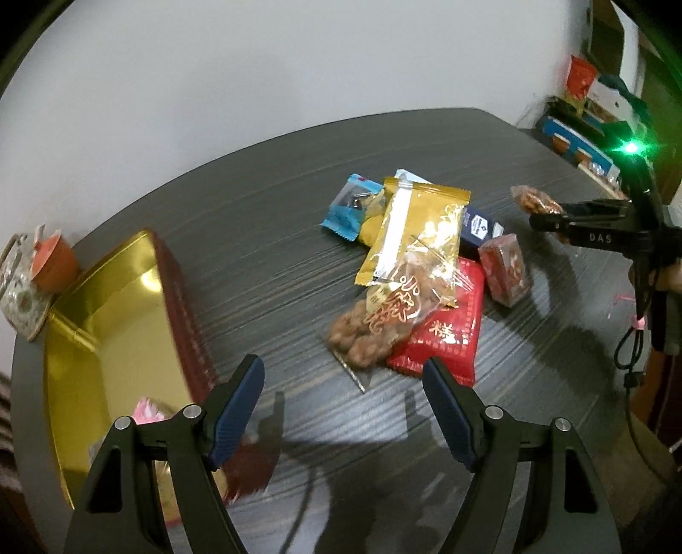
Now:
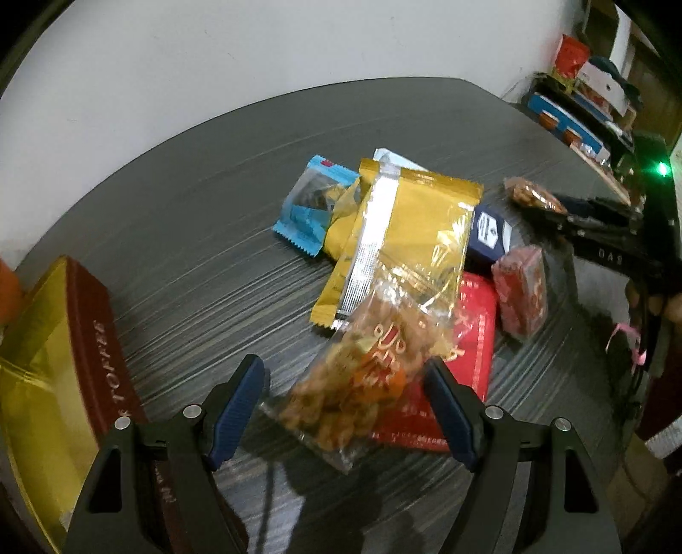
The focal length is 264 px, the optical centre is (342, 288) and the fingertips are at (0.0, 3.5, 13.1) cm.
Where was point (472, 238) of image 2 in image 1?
[465, 231]
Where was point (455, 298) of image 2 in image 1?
[453, 267]
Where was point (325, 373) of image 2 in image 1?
[362, 304]
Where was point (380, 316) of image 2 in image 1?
[405, 272]
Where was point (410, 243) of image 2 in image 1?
[419, 231]
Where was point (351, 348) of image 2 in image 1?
[383, 287]
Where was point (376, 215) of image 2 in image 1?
[396, 213]
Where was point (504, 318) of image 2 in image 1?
[491, 288]
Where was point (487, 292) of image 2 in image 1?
[477, 269]
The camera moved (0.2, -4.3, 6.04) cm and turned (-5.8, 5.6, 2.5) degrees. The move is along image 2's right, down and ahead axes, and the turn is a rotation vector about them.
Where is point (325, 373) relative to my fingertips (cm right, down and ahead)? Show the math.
Match in image 1: (362, 304)
Lens distortion: small
Corrected for the turn = (362, 304) rotated by (5.8, -5.6, -2.5) degrees = (336, 277)
Disparity in y = 277 - 373 = -96 px
Pixels from centre = 277 - 288 = -11 px
Depth = (focal length * move down - pixels from centre * move ahead) / disparity = (264 * (-4.3) - (-11) * 6.04) / (-96) = (-1135.2 - (-66.44)) / (-96) = -1068.76 / (-96) = 11.1 cm
Right of the camera ~ -0.8 cm
Down from the camera ~ 3.7 cm
From the fingertips = (right, down, depth) - fingertips = (-0.8, 3.7, 11.1) - (0.0, 3.5, 13.1) = (-0.8, 0.2, -2.0) cm
Between the fingers? yes
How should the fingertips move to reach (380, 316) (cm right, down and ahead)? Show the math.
Match in image 1: (405, 272)
Lens distortion: small
Corrected for the turn = (405, 272) rotated by (5.8, -5.6, -2.5) degrees = (377, 243)
Disparity in y = 243 - 316 = -73 px
Pixels from centre = 243 - 288 = -45 px
Depth = (focal length * move down - pixels from centre * move ahead) / disparity = (264 * (-4.3) - (-45) * 6.04) / (-73) = (-1135.2 - (-271.8)) / (-73) = -863.4 / (-73) = 11.8 cm
Right of the camera = (x - centre x) * depth / focal length = (380 - 342) * 11.8 / 264 = 1.7 cm
Down from the camera = (y - centre y) * depth / focal length = (316 - 288) * 11.8 / 264 = 1.3 cm
From the fingertips = (right, down, depth) - fingertips = (1.7, 1.3, 11.8) - (0.0, 3.5, 13.1) = (1.7, -2.2, -1.3) cm
Between the fingers? no
